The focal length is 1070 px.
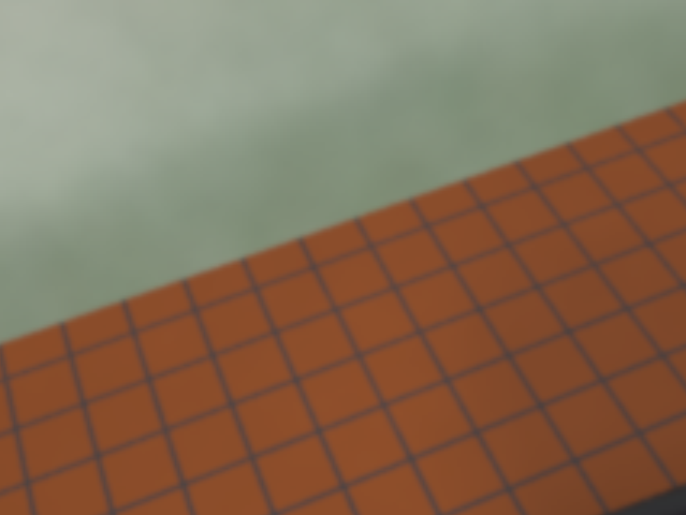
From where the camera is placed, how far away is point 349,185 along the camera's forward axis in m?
0.75

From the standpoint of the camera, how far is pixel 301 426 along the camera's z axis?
33.0 cm

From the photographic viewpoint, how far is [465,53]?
2.306ft

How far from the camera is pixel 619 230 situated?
369mm

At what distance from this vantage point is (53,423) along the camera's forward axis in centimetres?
34.4
